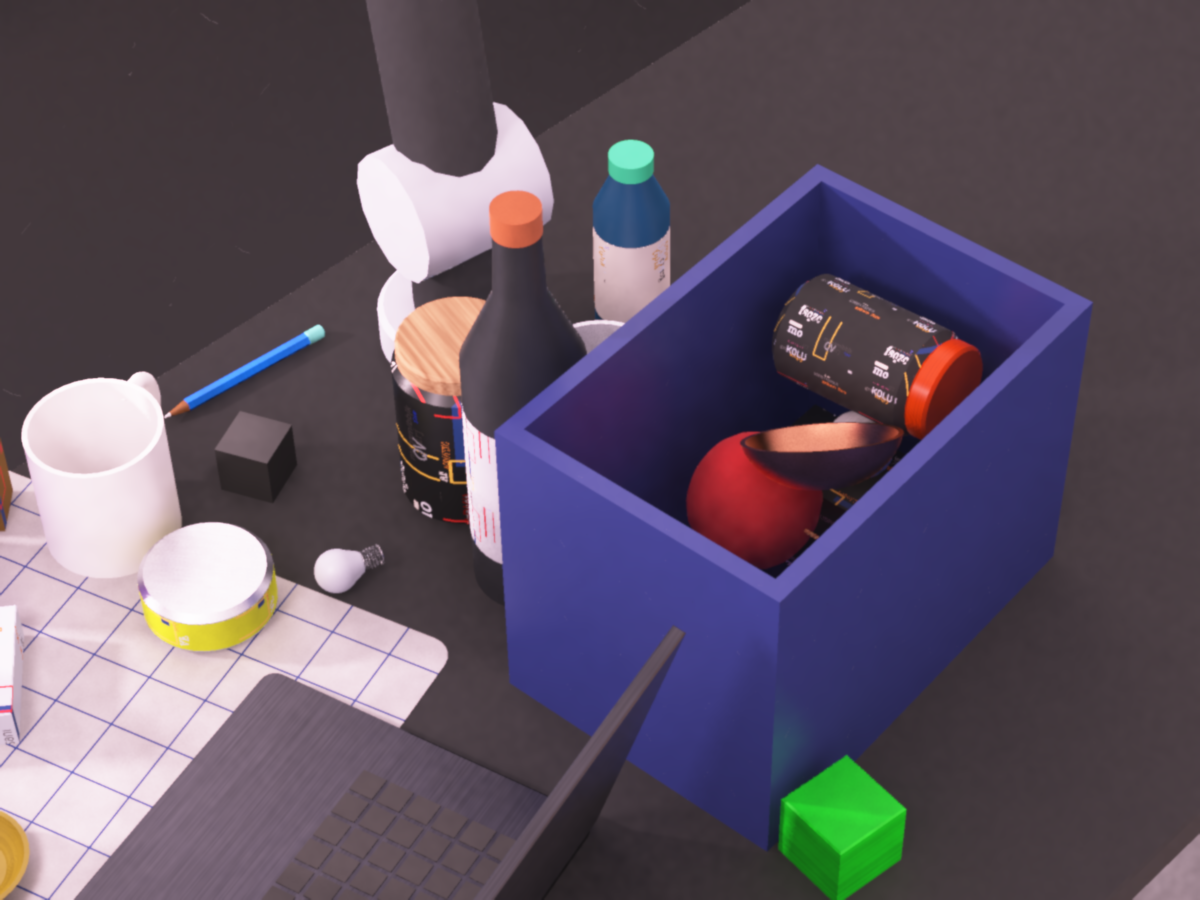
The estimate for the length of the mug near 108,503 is 0.4 feet.
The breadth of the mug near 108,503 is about 0.3 feet.
